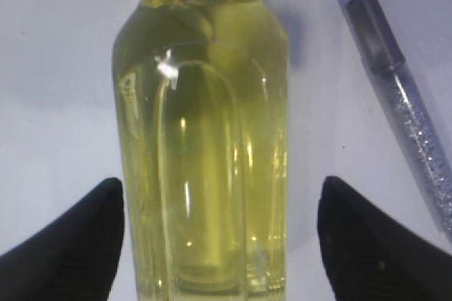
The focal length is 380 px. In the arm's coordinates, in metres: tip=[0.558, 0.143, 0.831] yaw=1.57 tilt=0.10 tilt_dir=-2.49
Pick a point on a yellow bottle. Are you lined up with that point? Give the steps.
Yellow bottle: at (202, 163)
Going straight down, the gripper lands at: (227, 131)
Offset right in the picture ≈ -0.006 m
Offset up in the picture ≈ 0.009 m (as if seen from straight overhead; perspective puts the point's pixel below the landing spot)
Picture right, in the arm's axes = (cos(yaw), sin(yaw)) = (cos(1.57), sin(1.57)) = (0.001, 1.000)
Picture up, in the arm's axes = (-sin(yaw), cos(yaw)) = (-1.000, 0.001)
Move = offset right · picture right + offset up · picture up = -0.006 · (0.001, 1.000) + 0.009 · (-1.000, 0.001) = (-0.009, -0.006) m
New position = tip + move = (0.558, 0.143) + (-0.009, -0.006) = (0.549, 0.137) m
Distance to move = √((-0.009)² + (-0.006)²) = 0.011 m
Lined up (within 0.02 m)? 0.011 < 0.02, so yes
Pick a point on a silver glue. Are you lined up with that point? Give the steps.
Silver glue: at (410, 112)
Going straight down, the gripper lands at: (227, 131)
Offset right in the picture ≈ 0.079 m
Offset up in the picture ≈ 0.014 m
Picture right, in the arm's axes = (cos(yaw), sin(yaw)) = (cos(1.57), sin(1.57)) = (0.001, 1.000)
Picture up, in the arm's axes = (-sin(yaw), cos(yaw)) = (-1.000, 0.001)
Move = offset right · picture right + offset up · picture up = 0.079 · (0.001, 1.000) + 0.014 · (-1.000, 0.001) = (-0.014, 0.079) m
New position = tip + move = (0.558, 0.143) + (-0.014, 0.079) = (0.544, 0.222) m
Distance to move = √((-0.014)² + 0.079²) = 0.080 m
Lined up (within 0.02 m)? 0.080 ≥ 0.02, so no
